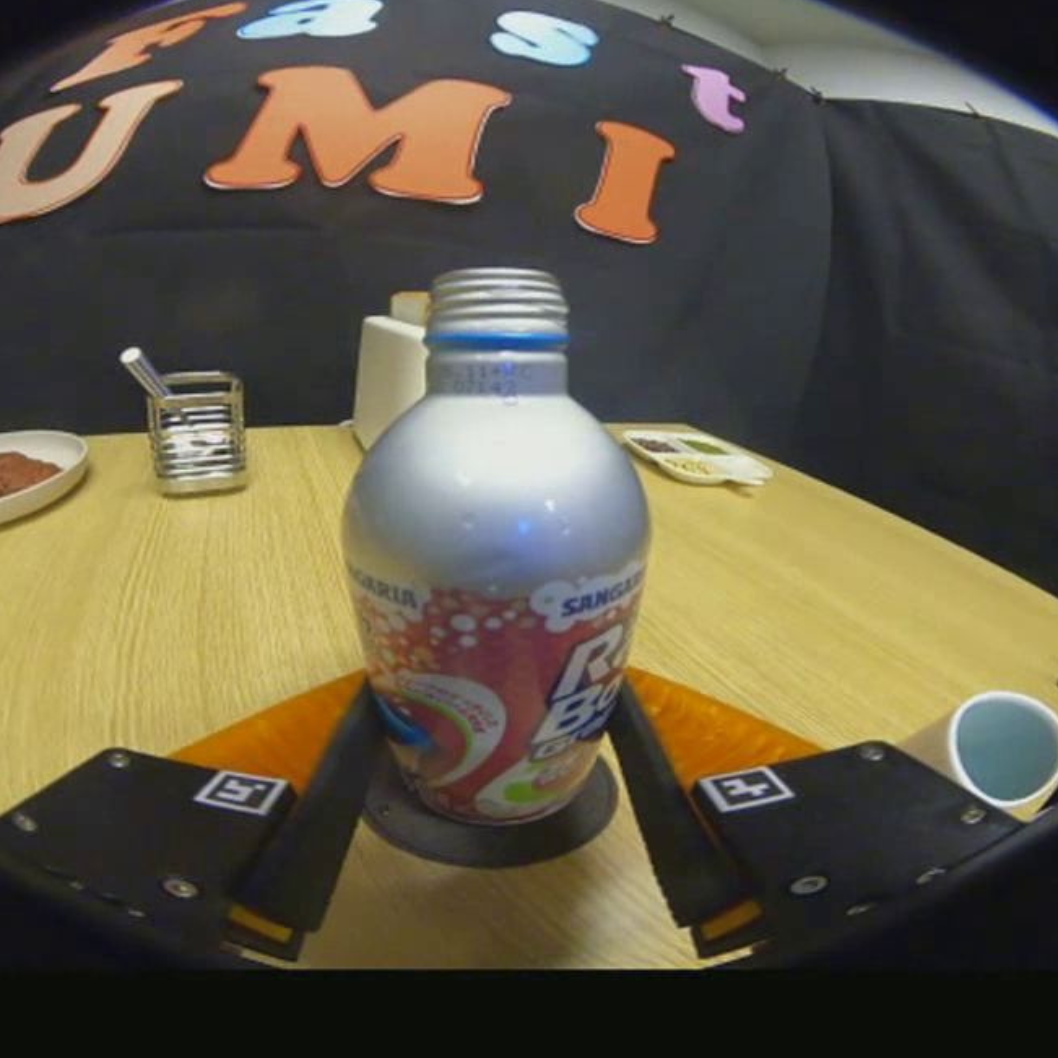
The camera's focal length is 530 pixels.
Operator: Is the silver bottle at (499, 502)'s width under 0.1 metres?
A: No
B: Yes
Robot: B
Operator: Can you see whether the dark round coaster at (462, 844) or the silver bottle at (499, 502) is farther from the camera?
A: the dark round coaster
B: the silver bottle
Robot: A
